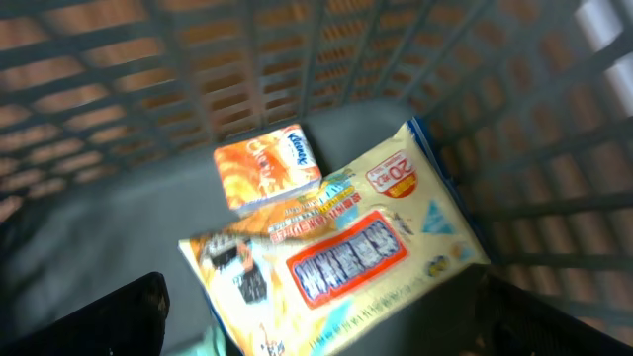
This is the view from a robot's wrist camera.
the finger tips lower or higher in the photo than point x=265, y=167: lower
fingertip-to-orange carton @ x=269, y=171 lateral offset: 3.7 centimetres to the left
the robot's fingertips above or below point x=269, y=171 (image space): below
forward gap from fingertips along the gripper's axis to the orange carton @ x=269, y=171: 15.1 centimetres
